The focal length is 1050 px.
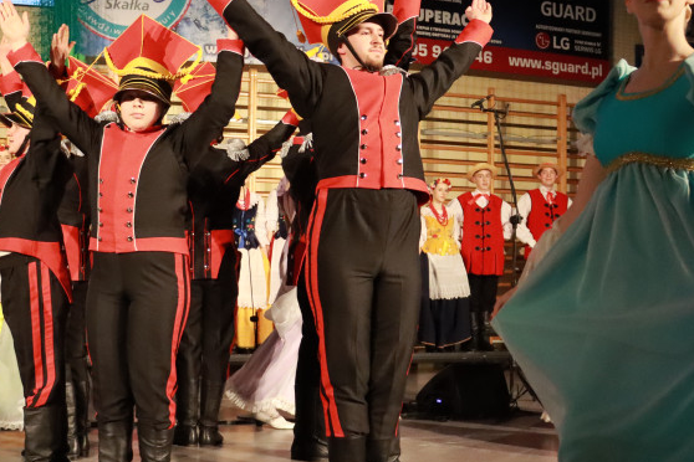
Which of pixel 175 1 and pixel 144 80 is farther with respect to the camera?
pixel 175 1

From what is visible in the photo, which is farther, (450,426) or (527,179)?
(527,179)

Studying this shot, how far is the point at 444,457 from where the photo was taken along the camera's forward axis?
4.73 m

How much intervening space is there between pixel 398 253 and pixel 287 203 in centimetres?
176

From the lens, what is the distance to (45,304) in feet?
12.7

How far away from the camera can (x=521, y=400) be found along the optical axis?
7.32 meters

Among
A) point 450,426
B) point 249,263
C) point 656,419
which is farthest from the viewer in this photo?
point 249,263

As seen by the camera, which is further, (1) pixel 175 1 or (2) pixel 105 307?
(1) pixel 175 1

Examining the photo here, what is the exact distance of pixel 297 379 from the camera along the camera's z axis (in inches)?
181

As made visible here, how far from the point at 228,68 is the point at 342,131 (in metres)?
0.42

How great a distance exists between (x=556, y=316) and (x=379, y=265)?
1.11 meters

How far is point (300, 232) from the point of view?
185 inches

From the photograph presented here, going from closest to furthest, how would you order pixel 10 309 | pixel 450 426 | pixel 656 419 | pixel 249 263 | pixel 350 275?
pixel 656 419 < pixel 350 275 < pixel 10 309 < pixel 450 426 < pixel 249 263

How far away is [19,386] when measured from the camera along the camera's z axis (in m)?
5.26

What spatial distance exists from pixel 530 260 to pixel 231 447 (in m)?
2.87

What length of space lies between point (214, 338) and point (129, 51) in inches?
80.5

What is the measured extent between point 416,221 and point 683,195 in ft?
4.30

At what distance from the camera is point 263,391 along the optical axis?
5.58 m

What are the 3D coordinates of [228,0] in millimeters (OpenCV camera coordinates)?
(-358, -692, 3155)

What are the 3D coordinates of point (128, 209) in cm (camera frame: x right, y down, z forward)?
(-70, -7, 333)

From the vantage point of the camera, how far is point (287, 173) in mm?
4592

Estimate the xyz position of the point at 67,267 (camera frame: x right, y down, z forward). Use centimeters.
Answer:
(-110, 14, 405)

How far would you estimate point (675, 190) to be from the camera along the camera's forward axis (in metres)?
2.13
